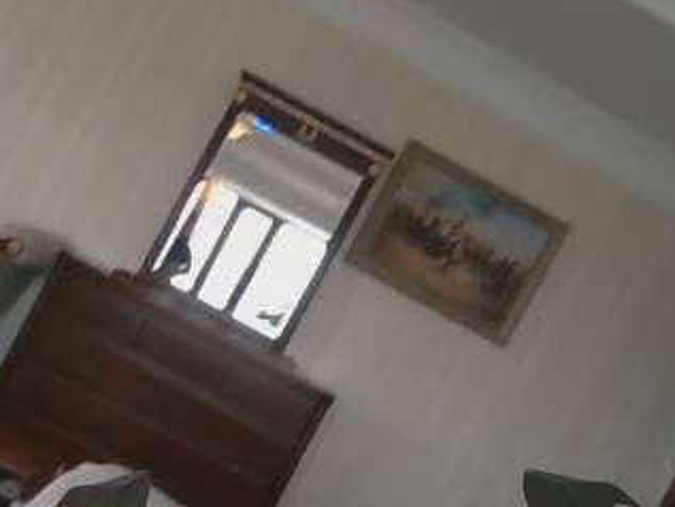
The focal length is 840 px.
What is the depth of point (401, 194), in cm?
356.6
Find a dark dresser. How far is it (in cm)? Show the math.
Position in the image: (122, 371)
Edges: (25, 324), (295, 465)
Span in the image = √((295 − 25)² + (465 − 324)²) = 305 px
True span ≈ 111.3 cm
Distance from the camera = focal length × true span / span in the image = 840 × 111.3 / 305 = 306.5 cm
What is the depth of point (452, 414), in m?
3.58
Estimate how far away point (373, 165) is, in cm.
352.4
